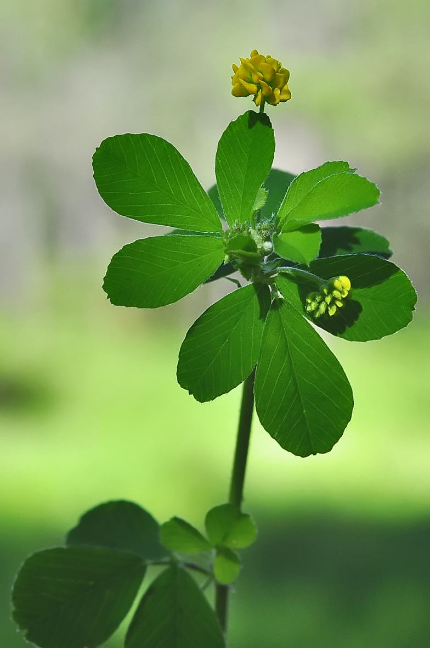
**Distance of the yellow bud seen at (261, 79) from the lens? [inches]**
2.7 in

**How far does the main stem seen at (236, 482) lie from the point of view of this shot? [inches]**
3.1 in

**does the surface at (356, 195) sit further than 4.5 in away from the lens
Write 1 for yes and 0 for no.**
0

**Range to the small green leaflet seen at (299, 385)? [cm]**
7.0 cm

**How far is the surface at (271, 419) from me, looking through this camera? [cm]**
6.9 cm

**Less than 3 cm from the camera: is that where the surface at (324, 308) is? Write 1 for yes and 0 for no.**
0

